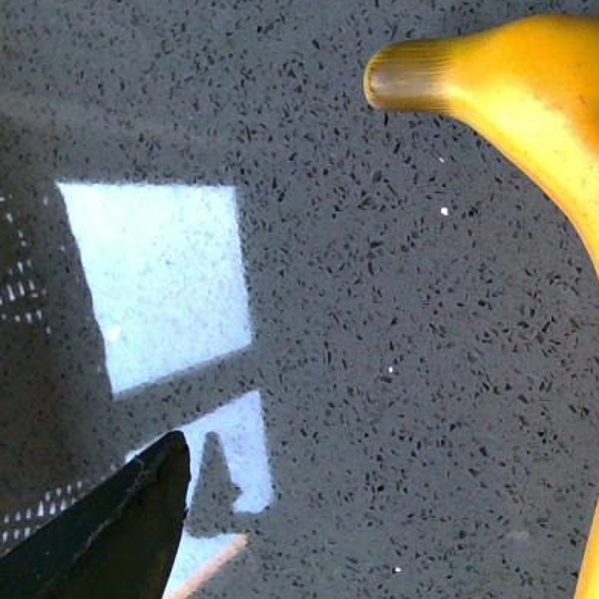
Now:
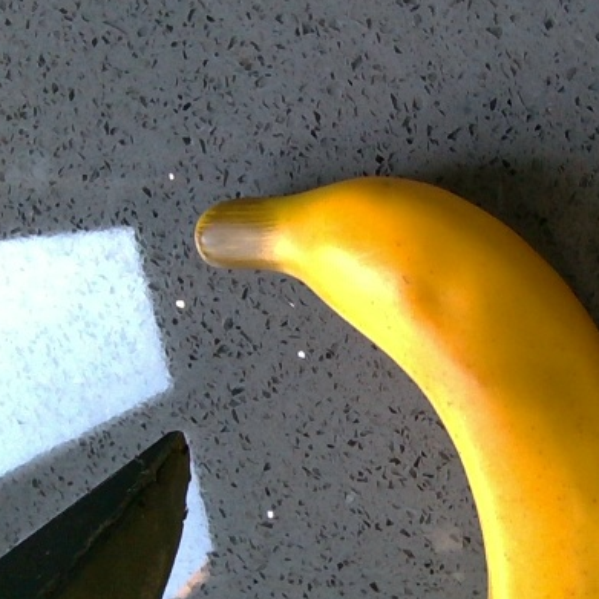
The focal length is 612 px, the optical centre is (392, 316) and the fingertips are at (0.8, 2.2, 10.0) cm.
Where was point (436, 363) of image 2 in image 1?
out of view
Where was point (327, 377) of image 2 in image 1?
[466, 235]
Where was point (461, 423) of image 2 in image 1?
out of view
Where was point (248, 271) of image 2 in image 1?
[407, 119]
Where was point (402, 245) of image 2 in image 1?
[582, 67]
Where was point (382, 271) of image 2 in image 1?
[557, 92]
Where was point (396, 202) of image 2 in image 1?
[578, 28]
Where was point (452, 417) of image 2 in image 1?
out of view
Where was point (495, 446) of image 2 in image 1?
out of view
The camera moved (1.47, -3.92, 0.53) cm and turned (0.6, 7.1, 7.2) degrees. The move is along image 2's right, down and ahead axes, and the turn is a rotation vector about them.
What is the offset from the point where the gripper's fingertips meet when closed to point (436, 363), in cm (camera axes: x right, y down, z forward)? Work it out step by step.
In image 1: out of view, so can't triangulate
Depth: about 12.5 cm
Right of the camera = (x - centre x) * depth / focal length = (436 - 392) * 12.5 / 612 = 0.9 cm
Down from the camera = (y - centre y) * depth / focal length = (363 - 316) * 12.5 / 612 = 1.0 cm
From the fingertips = (right, down, depth) - fingertips = (0.9, 1.0, 12.5) - (0.8, 2.2, 10.0) = (0.1, -1.2, 2.5) cm
Between the fingers? no
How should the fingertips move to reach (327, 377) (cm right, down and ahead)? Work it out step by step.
In image 1: (466, 235)
Lens distortion: small
With the camera's turn undone = (466, 235) rotated by (-0.6, -7.1, -7.2) degrees = (380, 238)
Disparity in y = 238 - 377 = -139 px
Pixels from centre = 238 - 316 = -78 px
Depth = (focal length * move down - pixels from centre * move ahead) / disparity = (612 * (-3.92) - (-78) * 0.53) / (-139) = (-2399.04 - (-41.34)) / (-139) = -2357.7 / (-139) = 17.0 cm
Right of the camera = (x - centre x) * depth / focal length = (327 - 392) * 17.0 / 612 = -1.8 cm
Down from the camera = (y - centre y) * depth / focal length = (377 - 316) * 17.0 / 612 = 1.7 cm
From the fingertips = (right, down, depth) - fingertips = (-1.8, 1.7, 17.0) - (0.8, 2.2, 10.0) = (-2.6, -0.5, 7.0) cm
Between the fingers? no
